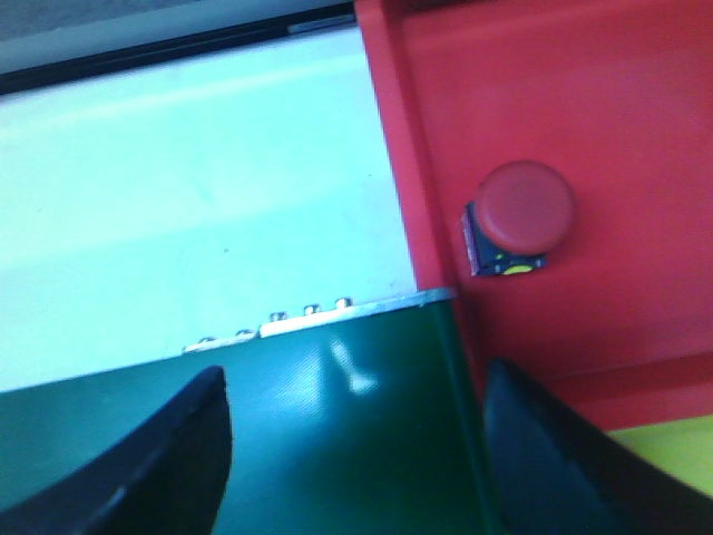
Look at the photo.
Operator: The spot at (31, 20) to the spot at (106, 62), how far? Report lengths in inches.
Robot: 2.7 inches
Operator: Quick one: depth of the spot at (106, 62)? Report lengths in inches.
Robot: 12.6 inches
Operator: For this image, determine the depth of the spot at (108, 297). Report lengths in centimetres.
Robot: 29.9 centimetres
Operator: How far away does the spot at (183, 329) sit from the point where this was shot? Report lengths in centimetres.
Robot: 29.3 centimetres
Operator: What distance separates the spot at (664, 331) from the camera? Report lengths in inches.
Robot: 10.7 inches
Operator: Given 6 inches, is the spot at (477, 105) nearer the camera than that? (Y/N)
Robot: N
